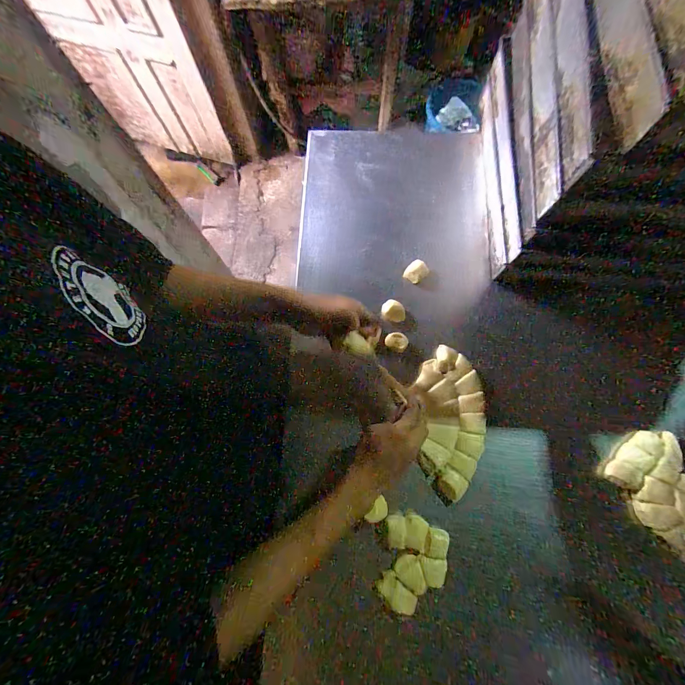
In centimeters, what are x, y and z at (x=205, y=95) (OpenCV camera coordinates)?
(-60.9, -110.2, 143.4)

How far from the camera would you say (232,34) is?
1230mm

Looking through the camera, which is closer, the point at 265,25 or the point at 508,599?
the point at 508,599

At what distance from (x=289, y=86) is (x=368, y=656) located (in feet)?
6.002

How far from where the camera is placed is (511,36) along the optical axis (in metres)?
0.595

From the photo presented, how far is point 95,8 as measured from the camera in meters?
1.171

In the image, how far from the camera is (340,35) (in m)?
1.148

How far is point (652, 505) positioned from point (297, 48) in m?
1.688

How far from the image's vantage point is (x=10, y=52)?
20.70 inches

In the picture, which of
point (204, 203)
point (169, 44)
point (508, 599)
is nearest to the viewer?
point (508, 599)

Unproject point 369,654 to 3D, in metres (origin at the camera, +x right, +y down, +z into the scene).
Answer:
(0.033, 0.384, 0.396)

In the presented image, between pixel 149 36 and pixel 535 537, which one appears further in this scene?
pixel 149 36

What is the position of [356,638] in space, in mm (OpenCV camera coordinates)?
(17, 373, 405)

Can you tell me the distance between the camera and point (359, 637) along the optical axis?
0.408m

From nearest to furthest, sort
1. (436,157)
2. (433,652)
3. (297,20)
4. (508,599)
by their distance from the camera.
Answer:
(433,652) → (508,599) → (436,157) → (297,20)

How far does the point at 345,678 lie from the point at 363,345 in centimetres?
39.1

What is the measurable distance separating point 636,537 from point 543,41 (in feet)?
2.486

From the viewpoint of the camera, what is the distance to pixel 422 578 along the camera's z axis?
1.514 ft

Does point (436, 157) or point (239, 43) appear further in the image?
point (239, 43)

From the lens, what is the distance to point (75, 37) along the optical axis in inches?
51.28

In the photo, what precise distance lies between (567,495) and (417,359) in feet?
1.023

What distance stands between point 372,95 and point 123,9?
0.939m

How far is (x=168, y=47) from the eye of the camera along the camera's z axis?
48.93 inches
